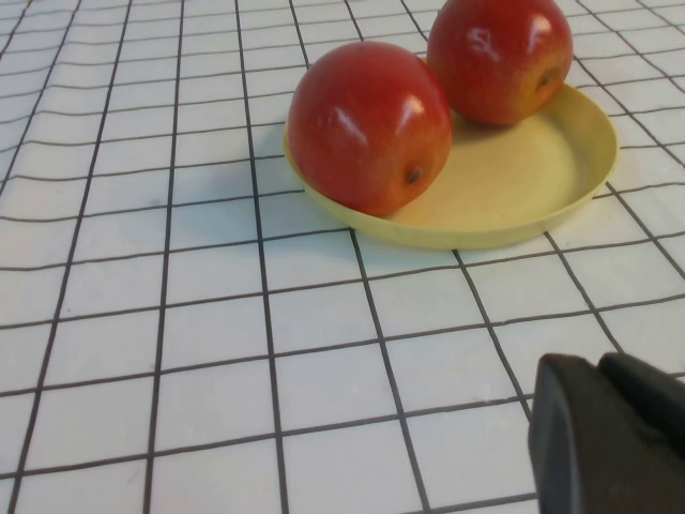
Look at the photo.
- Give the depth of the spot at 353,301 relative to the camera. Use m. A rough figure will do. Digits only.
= 0.29
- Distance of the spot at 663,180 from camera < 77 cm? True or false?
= true
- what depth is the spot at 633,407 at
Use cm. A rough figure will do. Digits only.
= 9
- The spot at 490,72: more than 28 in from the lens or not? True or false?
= false
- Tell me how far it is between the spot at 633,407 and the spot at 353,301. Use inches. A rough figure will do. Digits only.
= 8
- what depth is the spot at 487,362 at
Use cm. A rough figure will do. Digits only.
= 26
